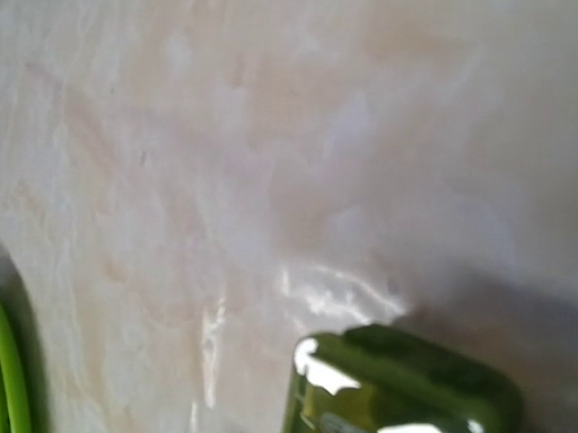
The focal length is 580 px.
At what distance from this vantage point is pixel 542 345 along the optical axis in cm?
9.4

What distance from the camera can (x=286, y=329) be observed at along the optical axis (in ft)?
0.462

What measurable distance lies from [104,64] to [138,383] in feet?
0.398

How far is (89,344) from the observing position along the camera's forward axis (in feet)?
0.746

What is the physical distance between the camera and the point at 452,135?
0.106 metres

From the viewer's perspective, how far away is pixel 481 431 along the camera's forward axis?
0.079m

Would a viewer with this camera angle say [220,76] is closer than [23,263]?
Yes

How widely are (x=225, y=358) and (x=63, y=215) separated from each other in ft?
0.407

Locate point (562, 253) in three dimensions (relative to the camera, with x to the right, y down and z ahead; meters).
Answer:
(0.046, 0.006, 0.091)

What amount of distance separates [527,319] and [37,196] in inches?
9.53

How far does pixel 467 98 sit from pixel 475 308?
1.55 inches

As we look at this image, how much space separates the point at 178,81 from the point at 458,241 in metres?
0.107

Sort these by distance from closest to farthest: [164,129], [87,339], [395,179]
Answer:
[395,179] → [164,129] → [87,339]

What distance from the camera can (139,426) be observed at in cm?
19.9

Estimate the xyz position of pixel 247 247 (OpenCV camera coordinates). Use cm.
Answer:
(-1.1, 0.8, 15.1)

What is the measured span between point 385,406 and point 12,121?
28.6 cm

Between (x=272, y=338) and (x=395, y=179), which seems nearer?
(x=395, y=179)

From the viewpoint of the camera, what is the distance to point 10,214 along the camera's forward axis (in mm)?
305

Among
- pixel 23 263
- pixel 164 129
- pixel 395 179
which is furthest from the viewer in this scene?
pixel 23 263

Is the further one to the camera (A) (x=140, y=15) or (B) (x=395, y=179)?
(A) (x=140, y=15)

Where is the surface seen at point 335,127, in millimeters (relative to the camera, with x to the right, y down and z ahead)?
(11, -20, 128)

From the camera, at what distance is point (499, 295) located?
100 mm

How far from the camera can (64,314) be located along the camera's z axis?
0.246m
